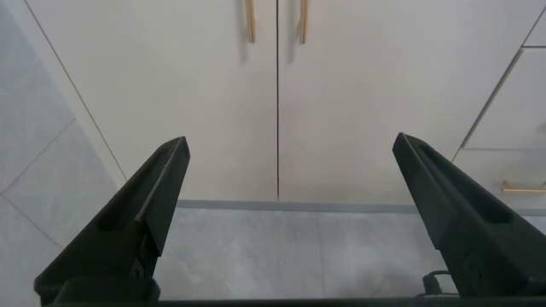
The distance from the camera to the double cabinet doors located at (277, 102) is 54 cm.
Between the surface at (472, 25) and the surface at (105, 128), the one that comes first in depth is the surface at (472, 25).
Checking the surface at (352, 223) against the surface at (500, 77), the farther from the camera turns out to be the surface at (352, 223).
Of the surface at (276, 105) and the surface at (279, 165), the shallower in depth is the surface at (276, 105).
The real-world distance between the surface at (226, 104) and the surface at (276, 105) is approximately 10 cm.
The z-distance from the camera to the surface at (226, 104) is 55 cm.
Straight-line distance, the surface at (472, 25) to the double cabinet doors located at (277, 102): 34 cm.
